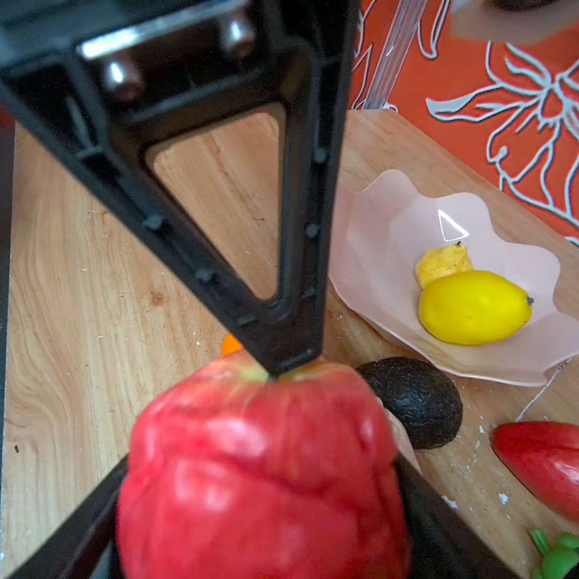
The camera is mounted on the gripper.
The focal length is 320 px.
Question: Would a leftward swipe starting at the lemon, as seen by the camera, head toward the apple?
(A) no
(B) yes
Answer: (B)

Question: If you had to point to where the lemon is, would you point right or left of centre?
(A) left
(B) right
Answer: (B)

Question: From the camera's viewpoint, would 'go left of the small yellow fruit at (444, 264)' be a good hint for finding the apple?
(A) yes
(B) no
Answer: (A)

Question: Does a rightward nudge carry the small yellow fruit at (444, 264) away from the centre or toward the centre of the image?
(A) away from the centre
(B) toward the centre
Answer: (A)

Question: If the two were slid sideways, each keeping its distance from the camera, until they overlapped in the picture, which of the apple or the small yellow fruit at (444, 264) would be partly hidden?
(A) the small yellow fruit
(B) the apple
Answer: (A)

